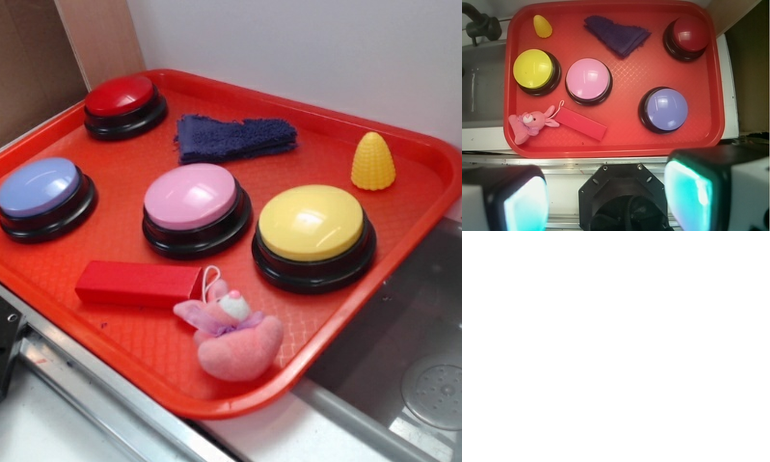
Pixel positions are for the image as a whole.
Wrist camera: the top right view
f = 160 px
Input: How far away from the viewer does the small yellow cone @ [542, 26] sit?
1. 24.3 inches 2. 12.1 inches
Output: 2
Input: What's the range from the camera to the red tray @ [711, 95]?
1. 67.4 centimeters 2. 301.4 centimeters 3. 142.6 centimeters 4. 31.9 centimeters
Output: 4
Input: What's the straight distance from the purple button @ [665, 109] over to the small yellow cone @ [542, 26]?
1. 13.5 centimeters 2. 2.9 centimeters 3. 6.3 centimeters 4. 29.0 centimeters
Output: 4
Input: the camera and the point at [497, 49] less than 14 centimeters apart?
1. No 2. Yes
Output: 1
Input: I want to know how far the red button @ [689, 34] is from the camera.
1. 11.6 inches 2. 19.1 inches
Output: 1
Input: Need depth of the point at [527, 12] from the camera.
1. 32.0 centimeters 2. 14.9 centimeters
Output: 1
